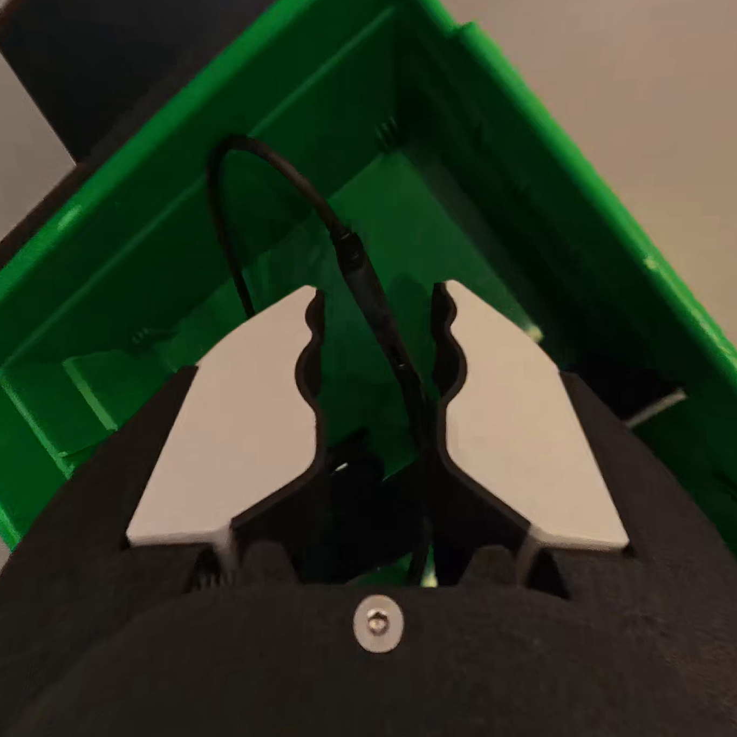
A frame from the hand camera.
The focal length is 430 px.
Query: how far away is the surface at (184, 534) from the camera in this shot
Result: About 6.6 cm
Query: Need depth of the surface at (33, 383) from the camera.
Result: About 18.6 cm
Query: Between the surface at (11, 251) and the surface at (127, 7), what's closest to the camera?
Result: The surface at (127, 7)
Query: the depth at the surface at (355, 145)?
Result: About 17.7 cm
Query: Compare the surface at (508, 154) with the surface at (80, 341): which one is closer to the camera?
Result: The surface at (508, 154)
Query: Please compute the straight-line distance between the surface at (508, 154) and the surface at (355, 145).
Result: About 8.0 cm
